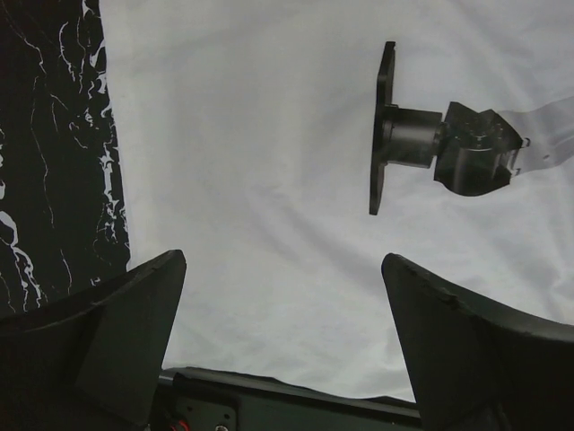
1. depth of the spot at (40, 205)
Report lengths in inches.
Approximately 12.4 inches
2. For this image, determine the depth of the spot at (307, 251). Report lengths in inches.
Approximately 11.2 inches
3. Can you tell how far the spot at (353, 397) is from the camera? Report lengths in inches.
Approximately 12.8 inches
4. How much distance lies between the spot at (136, 88) and the spot at (90, 53), point to point? Report lengths in inches.
Approximately 1.7 inches
5. Looking at this photo, what's the depth of the spot at (497, 99)? Report lengths in inches.
Approximately 8.9 inches
